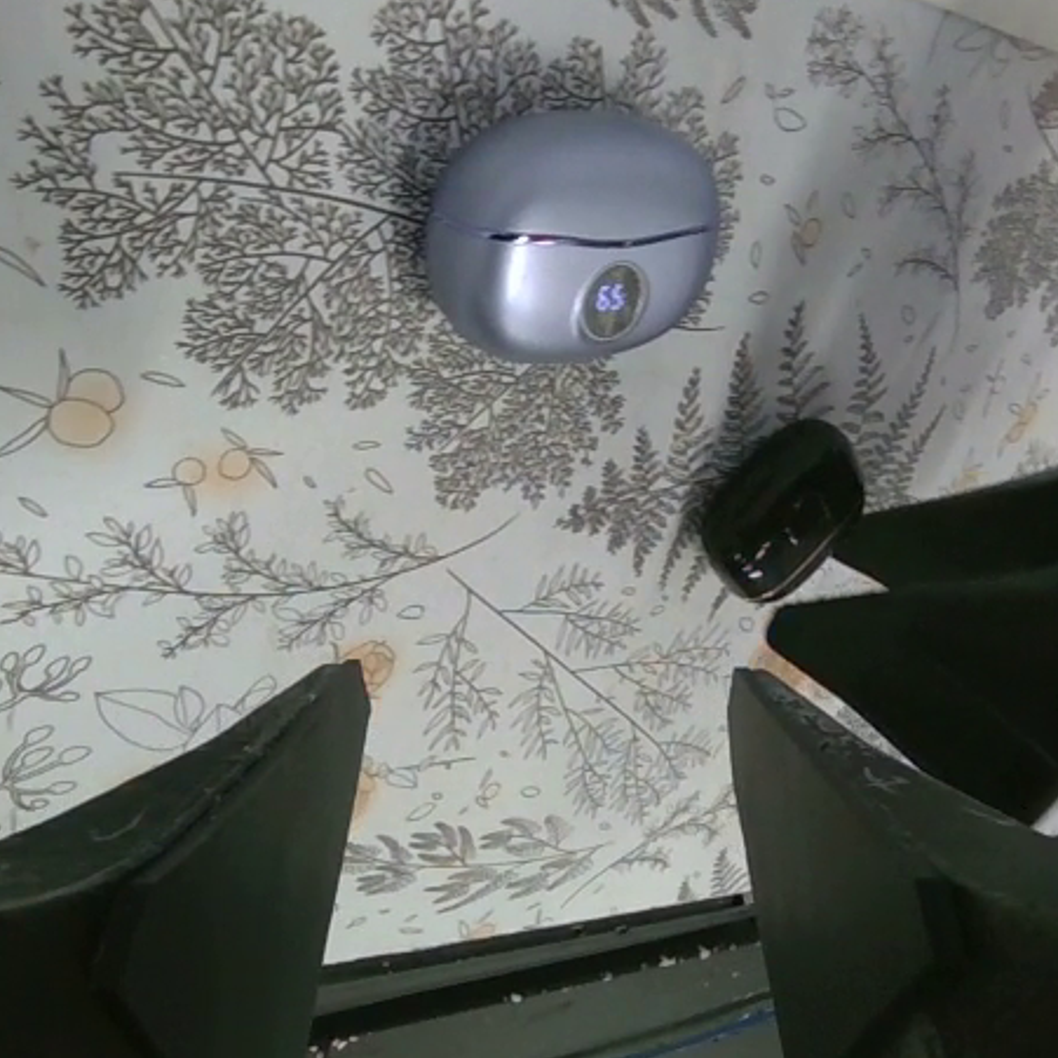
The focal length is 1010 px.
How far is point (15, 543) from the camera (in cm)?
18.1
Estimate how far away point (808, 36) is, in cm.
22.9
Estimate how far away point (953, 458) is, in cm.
36.2
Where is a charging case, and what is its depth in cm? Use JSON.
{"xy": [575, 195], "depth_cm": 18.3}
